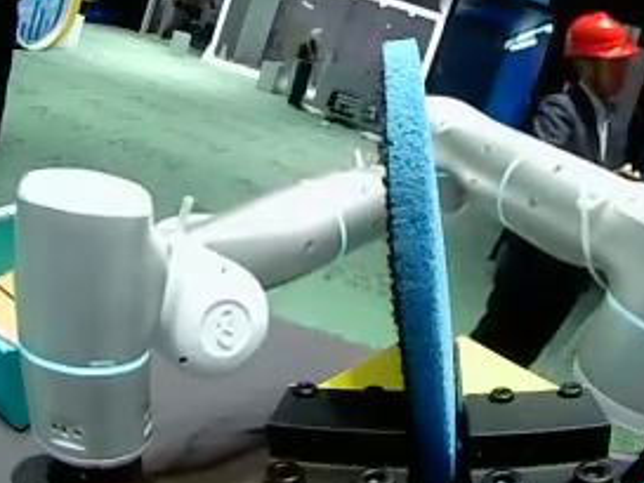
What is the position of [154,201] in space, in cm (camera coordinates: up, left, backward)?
(23.5, 118.2, -336.0)

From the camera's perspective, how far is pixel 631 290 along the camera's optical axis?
1.059 feet

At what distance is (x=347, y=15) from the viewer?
6806mm

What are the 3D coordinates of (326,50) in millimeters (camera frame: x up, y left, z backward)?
(2799, 10, -7063)

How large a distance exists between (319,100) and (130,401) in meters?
7.307

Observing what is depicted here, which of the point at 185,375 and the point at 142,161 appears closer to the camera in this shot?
the point at 185,375

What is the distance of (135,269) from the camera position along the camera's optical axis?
30.0cm

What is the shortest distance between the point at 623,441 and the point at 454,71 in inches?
220.25

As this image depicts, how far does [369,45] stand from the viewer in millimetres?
6844

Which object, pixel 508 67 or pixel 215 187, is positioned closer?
pixel 215 187

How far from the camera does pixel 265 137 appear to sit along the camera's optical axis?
222.03 inches

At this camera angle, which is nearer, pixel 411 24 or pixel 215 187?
pixel 215 187

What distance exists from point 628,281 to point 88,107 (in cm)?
522.4

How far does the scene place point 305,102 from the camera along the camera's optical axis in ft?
24.144

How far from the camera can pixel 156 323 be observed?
0.329 meters

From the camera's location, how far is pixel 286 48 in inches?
284.60

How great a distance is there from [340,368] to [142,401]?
2.263ft
